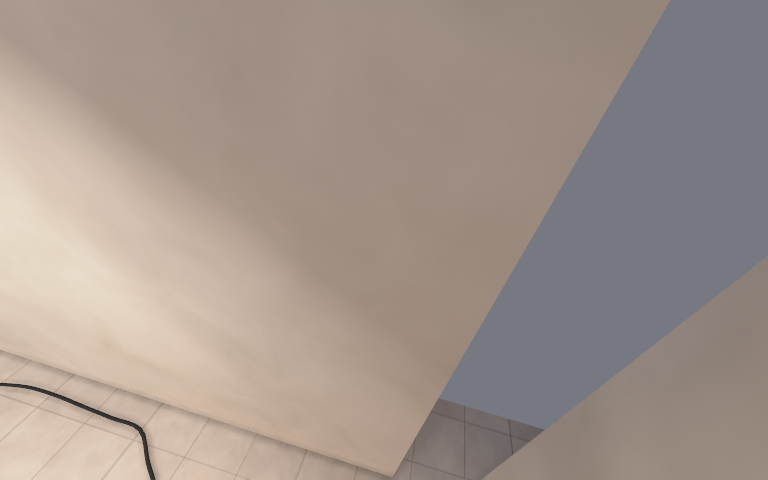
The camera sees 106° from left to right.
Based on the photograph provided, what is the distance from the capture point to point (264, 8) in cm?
44.6

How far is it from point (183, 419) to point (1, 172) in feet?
4.929

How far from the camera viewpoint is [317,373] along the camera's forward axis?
3.604 ft

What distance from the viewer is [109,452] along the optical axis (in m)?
1.528

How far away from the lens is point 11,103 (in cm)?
66.2

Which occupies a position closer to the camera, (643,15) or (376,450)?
(643,15)

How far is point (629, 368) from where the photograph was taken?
0.782 metres

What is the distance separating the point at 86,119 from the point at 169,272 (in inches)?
18.10

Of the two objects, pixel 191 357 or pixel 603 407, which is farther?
pixel 191 357

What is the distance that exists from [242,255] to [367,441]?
1.129m

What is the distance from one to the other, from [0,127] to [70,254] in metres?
0.440

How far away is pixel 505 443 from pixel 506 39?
218.6 centimetres

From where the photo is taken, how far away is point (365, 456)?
1.516 meters

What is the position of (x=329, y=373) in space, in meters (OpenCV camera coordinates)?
(-0.200, 0.490, 1.078)

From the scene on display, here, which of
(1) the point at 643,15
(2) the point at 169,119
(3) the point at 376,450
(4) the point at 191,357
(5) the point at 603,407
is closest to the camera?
(1) the point at 643,15

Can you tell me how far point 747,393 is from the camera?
52.4cm

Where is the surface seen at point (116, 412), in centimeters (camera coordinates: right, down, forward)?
(-151.9, 97.9, 166.6)

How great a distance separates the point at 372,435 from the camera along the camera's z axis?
4.371 ft

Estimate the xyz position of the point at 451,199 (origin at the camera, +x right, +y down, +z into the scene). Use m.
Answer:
(0.130, -0.078, 0.564)

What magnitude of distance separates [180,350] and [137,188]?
827mm

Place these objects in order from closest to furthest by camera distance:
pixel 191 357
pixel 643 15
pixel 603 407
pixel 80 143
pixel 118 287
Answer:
pixel 643 15
pixel 80 143
pixel 603 407
pixel 118 287
pixel 191 357

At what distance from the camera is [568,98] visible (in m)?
0.429
